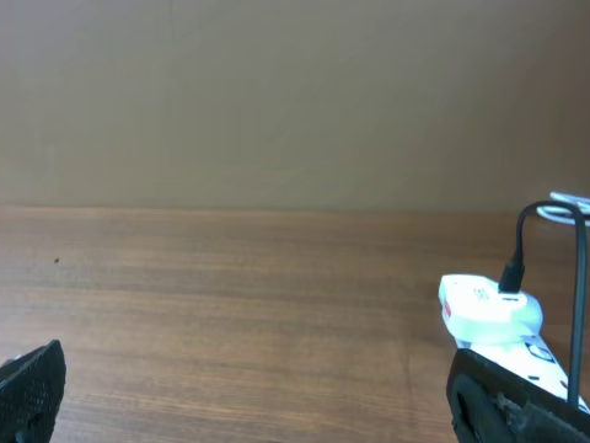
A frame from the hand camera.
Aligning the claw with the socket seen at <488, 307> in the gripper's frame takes 18.5 cm to the right and 12.4 cm down.
